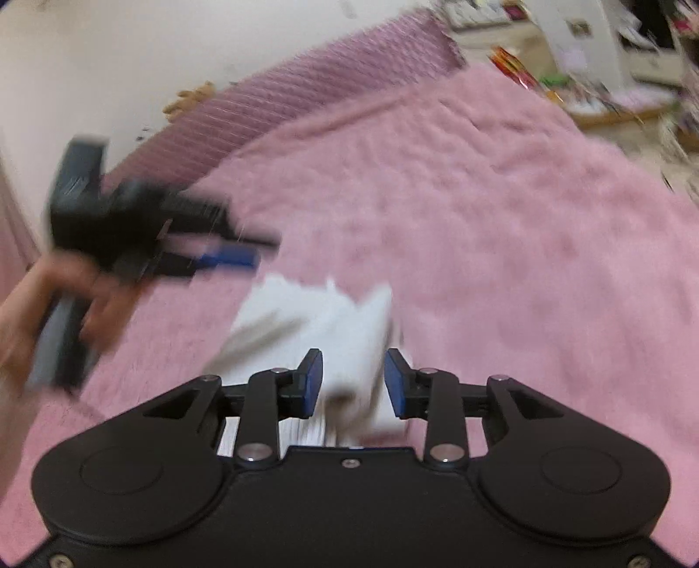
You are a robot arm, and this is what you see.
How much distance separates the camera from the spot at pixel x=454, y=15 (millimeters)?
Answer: around 996 millimeters
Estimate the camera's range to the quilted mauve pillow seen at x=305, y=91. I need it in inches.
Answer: around 46.5 inches
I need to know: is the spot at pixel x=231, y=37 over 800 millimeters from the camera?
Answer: yes
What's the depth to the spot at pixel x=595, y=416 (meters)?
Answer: around 0.150 meters
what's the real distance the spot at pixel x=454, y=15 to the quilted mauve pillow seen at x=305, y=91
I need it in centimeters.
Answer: around 75.2 centimeters
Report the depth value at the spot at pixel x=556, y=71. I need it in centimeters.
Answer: around 101.8 centimeters
